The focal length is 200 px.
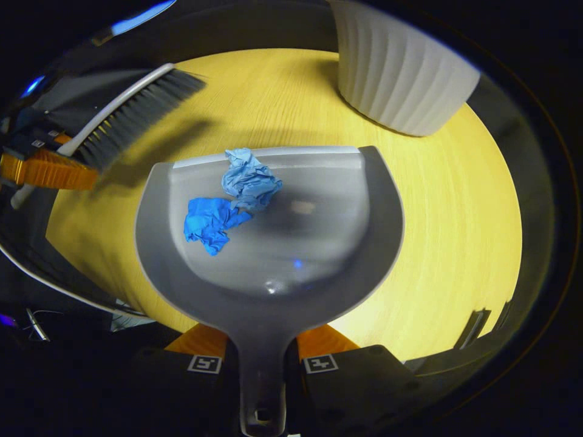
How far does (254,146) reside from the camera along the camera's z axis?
0.631 feet

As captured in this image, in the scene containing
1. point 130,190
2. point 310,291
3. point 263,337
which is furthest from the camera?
point 130,190

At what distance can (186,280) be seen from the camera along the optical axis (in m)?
0.124

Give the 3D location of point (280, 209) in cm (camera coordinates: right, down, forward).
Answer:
(-0.8, -0.8, 15.3)

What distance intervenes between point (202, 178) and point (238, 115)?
0.121m

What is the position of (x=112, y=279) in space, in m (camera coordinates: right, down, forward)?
(-0.220, 0.088, 0.152)

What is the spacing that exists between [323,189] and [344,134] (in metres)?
0.093

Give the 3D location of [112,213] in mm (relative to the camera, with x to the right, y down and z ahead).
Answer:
(-237, -10, 176)

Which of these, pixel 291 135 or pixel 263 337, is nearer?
pixel 263 337

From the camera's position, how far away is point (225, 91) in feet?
0.749

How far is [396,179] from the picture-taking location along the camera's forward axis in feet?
0.576

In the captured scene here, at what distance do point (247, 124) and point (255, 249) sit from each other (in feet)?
0.540

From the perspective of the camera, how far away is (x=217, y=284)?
13.5 centimetres

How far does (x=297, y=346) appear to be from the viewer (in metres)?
0.078

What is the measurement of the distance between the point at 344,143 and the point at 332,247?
126 millimetres

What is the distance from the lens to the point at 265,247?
14.6cm

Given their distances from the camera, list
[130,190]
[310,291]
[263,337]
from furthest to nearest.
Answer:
[130,190] → [310,291] → [263,337]

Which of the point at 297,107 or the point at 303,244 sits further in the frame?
the point at 297,107

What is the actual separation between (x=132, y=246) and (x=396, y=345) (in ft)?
1.034

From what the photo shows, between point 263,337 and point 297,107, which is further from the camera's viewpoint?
point 297,107

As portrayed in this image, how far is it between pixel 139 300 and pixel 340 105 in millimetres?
364

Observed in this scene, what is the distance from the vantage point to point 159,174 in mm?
139

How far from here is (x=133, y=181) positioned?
0.618 feet
